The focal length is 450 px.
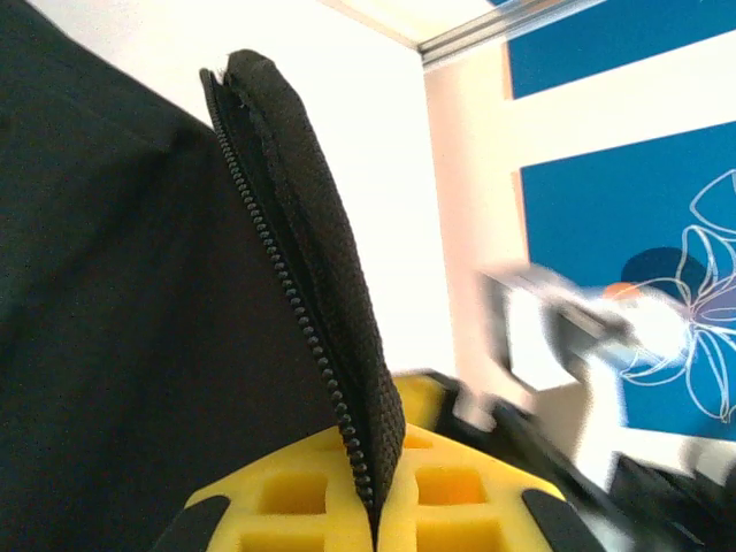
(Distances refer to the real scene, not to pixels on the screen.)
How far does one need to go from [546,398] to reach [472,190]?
0.659 meters

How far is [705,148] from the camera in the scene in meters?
0.593

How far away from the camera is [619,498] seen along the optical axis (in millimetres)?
174

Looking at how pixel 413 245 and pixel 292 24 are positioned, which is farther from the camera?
pixel 413 245

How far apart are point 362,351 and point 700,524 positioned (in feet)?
0.587

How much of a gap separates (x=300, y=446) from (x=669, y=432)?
744 mm

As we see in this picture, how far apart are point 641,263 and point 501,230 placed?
216mm

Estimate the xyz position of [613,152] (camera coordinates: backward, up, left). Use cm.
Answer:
(-66.1, 18.1, -36.1)

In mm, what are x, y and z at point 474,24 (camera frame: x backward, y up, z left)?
(-739, 413, -174)

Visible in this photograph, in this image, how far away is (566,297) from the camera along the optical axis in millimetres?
162

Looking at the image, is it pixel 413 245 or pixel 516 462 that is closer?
pixel 516 462

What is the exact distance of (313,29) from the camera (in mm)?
573

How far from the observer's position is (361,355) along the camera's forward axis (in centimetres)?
7.3

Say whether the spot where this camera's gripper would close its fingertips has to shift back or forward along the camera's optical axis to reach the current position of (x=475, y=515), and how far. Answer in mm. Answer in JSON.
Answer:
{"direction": "back", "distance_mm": 35}

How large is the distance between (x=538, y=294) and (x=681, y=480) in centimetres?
10.9

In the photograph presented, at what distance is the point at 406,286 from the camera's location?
0.692 m

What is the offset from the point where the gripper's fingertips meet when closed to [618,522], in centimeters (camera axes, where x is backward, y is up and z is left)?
(-6.2, -5.1, -8.5)

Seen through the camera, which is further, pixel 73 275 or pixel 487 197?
pixel 487 197

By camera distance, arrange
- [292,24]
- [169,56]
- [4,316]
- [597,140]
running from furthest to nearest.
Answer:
[597,140] > [292,24] > [169,56] > [4,316]

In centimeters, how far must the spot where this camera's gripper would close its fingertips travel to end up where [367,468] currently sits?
2.6

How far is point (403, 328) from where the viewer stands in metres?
0.676

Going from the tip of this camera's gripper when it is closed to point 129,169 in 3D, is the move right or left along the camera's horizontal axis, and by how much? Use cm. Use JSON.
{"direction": "left", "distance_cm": 17.8}

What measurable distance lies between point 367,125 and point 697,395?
0.594 metres

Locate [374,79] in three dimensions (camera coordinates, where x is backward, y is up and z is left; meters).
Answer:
(-0.666, 0.288, -0.008)

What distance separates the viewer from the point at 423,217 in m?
0.744

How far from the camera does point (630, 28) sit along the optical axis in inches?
24.94

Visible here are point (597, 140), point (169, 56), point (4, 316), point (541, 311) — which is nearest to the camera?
point (541, 311)
